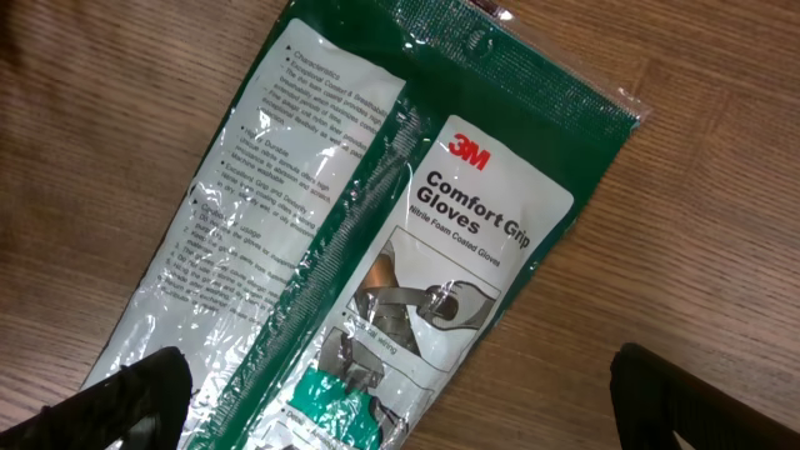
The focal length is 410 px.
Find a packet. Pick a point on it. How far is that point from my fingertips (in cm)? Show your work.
Where the fingertips would meet: at (396, 370), depth ≈ 9.5 cm
Packet: at (415, 148), depth ≈ 15.3 cm
Forward = object depth − fingertip depth = 15.3 − 9.5 = 5.8 cm
Right of the fingertips ≈ 0.7 cm
Down from the fingertips ≈ -6.3 cm
Distance = √(forward² + right² + down²) = √(5.8² + 0.7² + (-6.3)²) = 8.6 cm
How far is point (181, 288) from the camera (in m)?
0.16
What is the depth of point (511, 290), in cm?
16.5
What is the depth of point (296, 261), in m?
0.16
